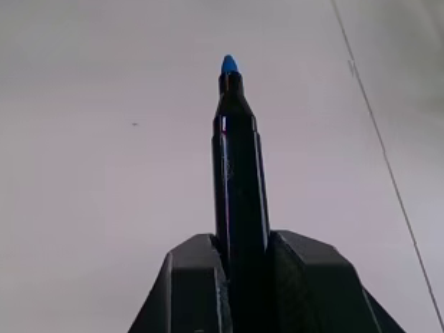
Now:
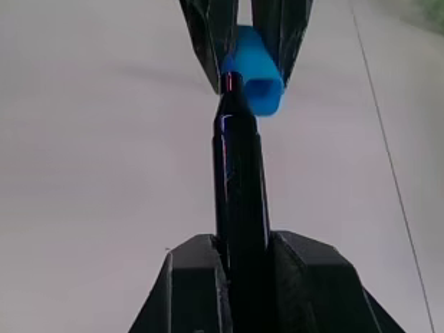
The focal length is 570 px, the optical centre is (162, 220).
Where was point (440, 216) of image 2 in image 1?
[393, 79]
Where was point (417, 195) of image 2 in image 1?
[370, 63]
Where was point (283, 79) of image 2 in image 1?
moved
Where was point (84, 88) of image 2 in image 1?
out of view
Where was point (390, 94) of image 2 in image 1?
out of view
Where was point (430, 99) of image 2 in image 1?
out of view
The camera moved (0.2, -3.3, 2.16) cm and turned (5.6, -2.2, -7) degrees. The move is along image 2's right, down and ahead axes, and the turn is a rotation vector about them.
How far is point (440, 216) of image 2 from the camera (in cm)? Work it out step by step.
In image 1: (393, 79)
Lens distortion: small
With the camera's turn undone = (393, 79) rotated by (-5.6, 2.2, 7) degrees = (427, 165)
Shift in y = 165 − 216 = -51 px
Pixels from centre = 165 − 220 = -55 px
Depth = (focal length × move down − pixels from centre × move ahead) ÷ shift = (570 × (-3.3) − (-55) × 2.16) ÷ (-51) = (-1881 − (-118.8)) ÷ (-51) = -1762.2 ÷ (-51) = 34.6 cm
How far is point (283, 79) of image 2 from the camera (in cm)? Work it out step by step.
In image 1: it moved, so can't triangulate
Estimated depth ≈ 12.6 cm
